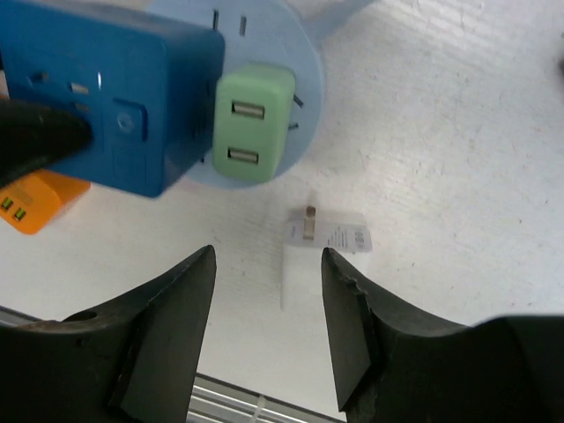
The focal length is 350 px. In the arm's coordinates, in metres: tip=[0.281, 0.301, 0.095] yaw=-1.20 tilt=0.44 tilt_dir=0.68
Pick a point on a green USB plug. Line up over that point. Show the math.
Green USB plug: at (253, 134)
Spot straight below the gripper: (290, 186)
Gap right in the image ≈ -0.006 m
Gap up in the image ≈ 0.052 m
Image right, in the arm's axes = (cos(yaw), sin(yaw)) = (cos(-1.20), sin(-1.20)) = (0.362, -0.932)
Image up, in the arm's axes = (-sin(yaw), cos(yaw)) = (0.932, 0.362)
Move = gap right × image right + gap up × image up = -0.006 × (0.362, -0.932) + 0.052 × (0.932, 0.362) = (0.046, 0.024) m
New position = tip + move = (0.281, 0.301) + (0.046, 0.024) = (0.327, 0.325) m
Distance to move = √(0.046² + 0.024²) = 0.052 m
Lined up before the move (within 0.02 m)? 0.052 ≥ 0.02, so no
